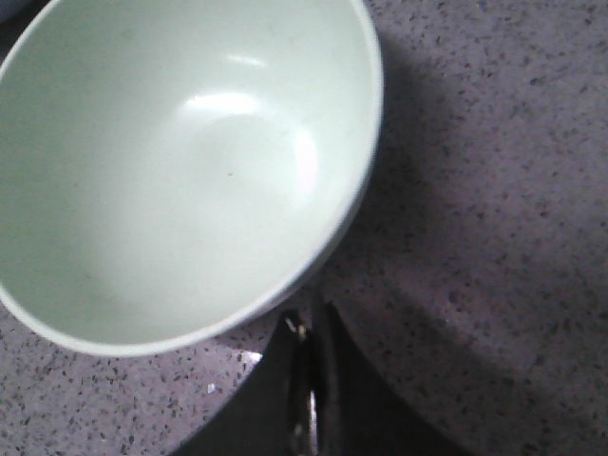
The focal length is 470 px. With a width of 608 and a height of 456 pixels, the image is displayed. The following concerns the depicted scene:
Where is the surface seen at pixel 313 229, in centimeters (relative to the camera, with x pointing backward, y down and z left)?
(-16.3, 0.4, -0.4)

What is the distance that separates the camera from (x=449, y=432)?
142 mm

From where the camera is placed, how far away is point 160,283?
16.6 centimetres

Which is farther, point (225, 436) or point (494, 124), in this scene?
point (494, 124)

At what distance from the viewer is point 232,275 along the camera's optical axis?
16.9 centimetres

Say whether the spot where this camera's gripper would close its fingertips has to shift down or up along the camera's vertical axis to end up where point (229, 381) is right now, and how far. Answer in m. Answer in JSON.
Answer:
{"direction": "down", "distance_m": 0.026}

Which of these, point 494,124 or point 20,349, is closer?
point 494,124

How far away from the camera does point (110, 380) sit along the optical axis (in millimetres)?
178

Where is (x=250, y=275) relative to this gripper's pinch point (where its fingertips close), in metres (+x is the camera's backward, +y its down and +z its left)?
(-0.050, -0.011, 0.021)

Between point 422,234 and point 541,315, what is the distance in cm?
4.4

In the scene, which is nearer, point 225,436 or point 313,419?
point 225,436

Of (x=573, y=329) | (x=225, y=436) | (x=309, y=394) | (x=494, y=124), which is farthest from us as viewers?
(x=494, y=124)

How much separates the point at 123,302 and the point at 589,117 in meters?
0.165

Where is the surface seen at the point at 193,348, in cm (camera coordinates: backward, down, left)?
(-17.3, 4.8, 4.0)

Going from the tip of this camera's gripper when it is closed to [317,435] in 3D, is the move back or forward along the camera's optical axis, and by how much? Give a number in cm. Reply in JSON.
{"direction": "back", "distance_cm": 1.7}

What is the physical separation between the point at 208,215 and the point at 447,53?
11.1cm

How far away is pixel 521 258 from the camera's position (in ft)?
0.494

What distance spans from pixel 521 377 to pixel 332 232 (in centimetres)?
8.0

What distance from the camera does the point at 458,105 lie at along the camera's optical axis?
171 mm

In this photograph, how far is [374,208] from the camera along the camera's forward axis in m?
0.169

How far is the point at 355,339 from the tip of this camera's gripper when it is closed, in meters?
0.045

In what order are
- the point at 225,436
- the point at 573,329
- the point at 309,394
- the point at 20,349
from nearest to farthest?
1. the point at 225,436
2. the point at 309,394
3. the point at 573,329
4. the point at 20,349

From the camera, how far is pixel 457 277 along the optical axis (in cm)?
15.4

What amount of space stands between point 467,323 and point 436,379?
0.79 inches

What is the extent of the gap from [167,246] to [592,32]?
17.2 cm

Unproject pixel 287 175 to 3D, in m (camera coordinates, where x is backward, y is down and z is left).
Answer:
(-0.179, -0.016, 0.005)

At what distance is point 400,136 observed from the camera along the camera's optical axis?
0.572 feet
